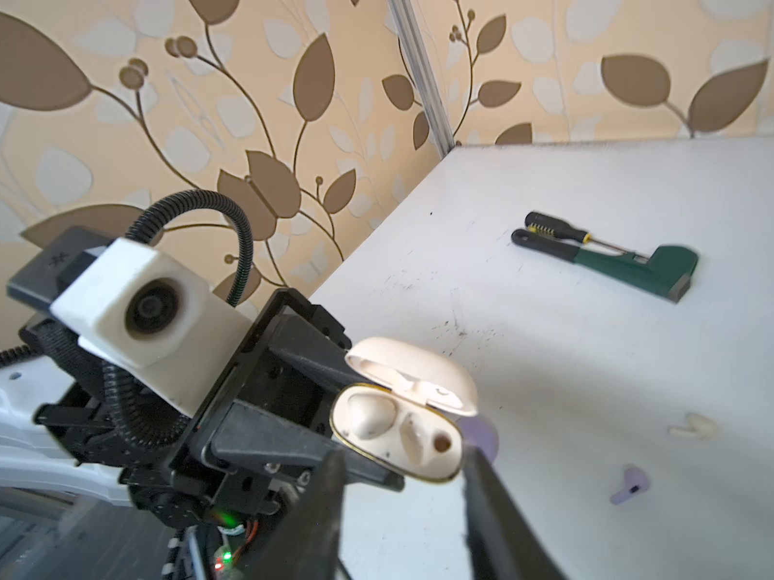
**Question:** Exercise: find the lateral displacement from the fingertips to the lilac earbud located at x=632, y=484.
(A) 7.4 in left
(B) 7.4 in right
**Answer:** B

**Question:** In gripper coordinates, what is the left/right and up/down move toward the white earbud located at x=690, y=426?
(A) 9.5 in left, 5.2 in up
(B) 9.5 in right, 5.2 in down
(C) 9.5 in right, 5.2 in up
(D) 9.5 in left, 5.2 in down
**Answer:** B

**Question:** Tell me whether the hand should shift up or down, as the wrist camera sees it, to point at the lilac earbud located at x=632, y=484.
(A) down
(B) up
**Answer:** A

